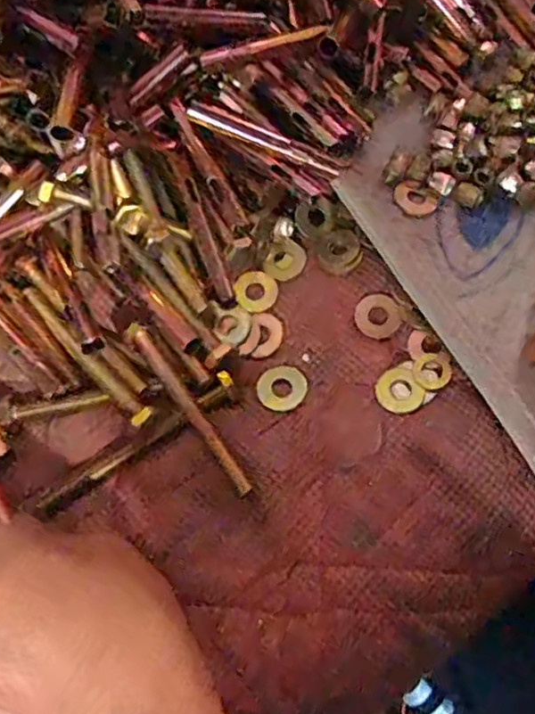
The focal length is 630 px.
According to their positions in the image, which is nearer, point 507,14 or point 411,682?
point 411,682

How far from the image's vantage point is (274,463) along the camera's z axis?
0.307 meters

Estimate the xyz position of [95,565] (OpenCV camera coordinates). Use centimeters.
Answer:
(-6.4, 7.9, 25.7)

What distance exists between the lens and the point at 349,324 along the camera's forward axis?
330 millimetres

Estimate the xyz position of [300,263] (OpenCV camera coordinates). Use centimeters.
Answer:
(1.9, -5.3, 34.8)

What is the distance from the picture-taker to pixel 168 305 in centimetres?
33.1

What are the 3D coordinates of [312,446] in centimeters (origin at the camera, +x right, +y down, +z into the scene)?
(2.3, 4.3, 30.8)

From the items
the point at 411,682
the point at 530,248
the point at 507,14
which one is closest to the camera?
the point at 411,682

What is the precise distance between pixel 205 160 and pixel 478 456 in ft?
0.676

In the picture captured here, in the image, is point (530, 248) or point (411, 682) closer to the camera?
point (411, 682)

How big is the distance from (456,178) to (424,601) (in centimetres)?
21.5

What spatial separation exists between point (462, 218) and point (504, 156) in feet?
0.139

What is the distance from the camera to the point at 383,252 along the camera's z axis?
0.324 m

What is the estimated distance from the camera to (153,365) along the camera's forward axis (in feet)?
1.069

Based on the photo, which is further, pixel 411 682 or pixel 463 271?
pixel 463 271

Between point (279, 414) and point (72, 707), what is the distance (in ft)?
0.465

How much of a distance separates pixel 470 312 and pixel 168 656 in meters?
0.200

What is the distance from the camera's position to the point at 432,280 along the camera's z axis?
12.42 inches

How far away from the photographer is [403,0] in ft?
1.149

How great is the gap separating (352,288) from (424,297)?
0.042 meters

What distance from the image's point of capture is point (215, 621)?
287 millimetres

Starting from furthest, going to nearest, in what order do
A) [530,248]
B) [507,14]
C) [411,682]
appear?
[507,14]
[530,248]
[411,682]

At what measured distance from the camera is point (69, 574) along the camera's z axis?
25.3cm
